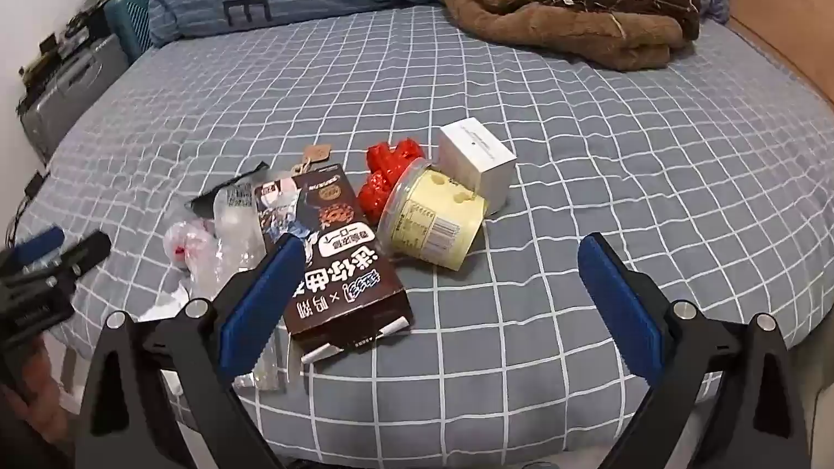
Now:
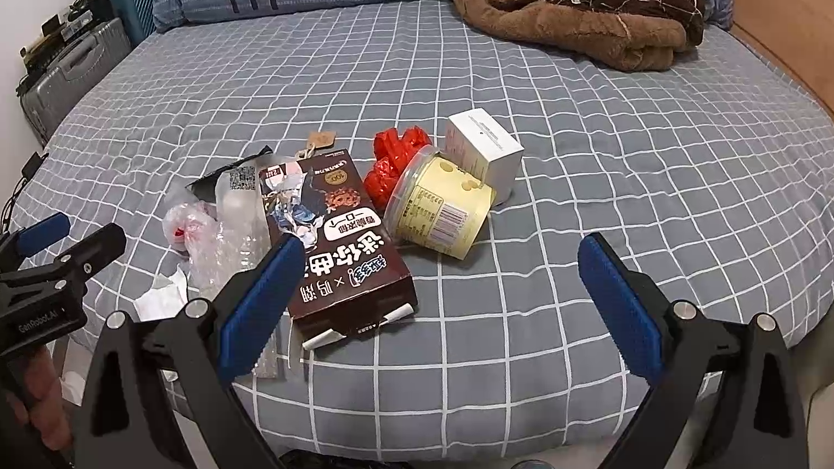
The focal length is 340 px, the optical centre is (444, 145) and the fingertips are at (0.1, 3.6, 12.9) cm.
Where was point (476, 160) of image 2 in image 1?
[469, 171]
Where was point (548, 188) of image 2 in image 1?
[543, 194]
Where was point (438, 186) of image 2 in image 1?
[430, 200]
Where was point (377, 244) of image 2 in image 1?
[371, 258]
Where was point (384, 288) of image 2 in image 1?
[378, 302]
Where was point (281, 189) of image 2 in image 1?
[276, 206]
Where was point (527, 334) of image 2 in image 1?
[523, 343]
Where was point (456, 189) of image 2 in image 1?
[448, 202]
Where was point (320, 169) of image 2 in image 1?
[315, 185]
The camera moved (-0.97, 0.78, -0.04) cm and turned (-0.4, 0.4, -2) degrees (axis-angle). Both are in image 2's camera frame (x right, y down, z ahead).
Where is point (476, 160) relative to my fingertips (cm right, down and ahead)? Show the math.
Same point in image 1: (469, 171)
Lens distortion: too large to triangulate
Estimated depth ≈ 30.0 cm
Right of the camera = (x − centre x) × depth ÷ focal length = (476 − 444) × 30.0 ÷ 340 = 2.8 cm
Down from the camera = (y − centre y) × depth ÷ focal length = (160 − 145) × 30.0 ÷ 340 = 1.3 cm
Offset = (right, down, depth) − fingertips = (2.8, 1.3, 30.0) − (0.1, 3.6, 12.9) = (2.7, -2.3, 17.1) cm
Between the fingers? no
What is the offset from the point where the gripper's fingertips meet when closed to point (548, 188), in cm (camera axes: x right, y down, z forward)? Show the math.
Same point in image 1: (543, 194)
Lens distortion: small
Corrected for the turn = (543, 194) rotated by (0.4, -0.4, 2) degrees = (539, 195)
Parallax in x = 539 − 548 = -9 px, too small to triangulate
Estimated depth ≈ 34.7 cm
Right of the camera ≈ 11.1 cm
Down from the camera ≈ 4.5 cm
Offset = (right, down, depth) − fingertips = (11.1, 4.5, 34.7) − (0.1, 3.6, 12.9) = (11.0, 0.9, 21.8) cm
Between the fingers? no
